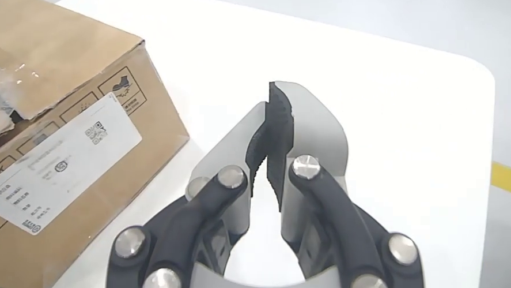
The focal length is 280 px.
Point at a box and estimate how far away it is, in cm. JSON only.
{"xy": [45, 115], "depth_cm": 21.6}
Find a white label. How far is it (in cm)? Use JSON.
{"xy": [58, 170], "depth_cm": 24.1}
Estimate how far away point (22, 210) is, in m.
0.225
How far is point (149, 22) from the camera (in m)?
0.605
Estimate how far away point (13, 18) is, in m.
0.325
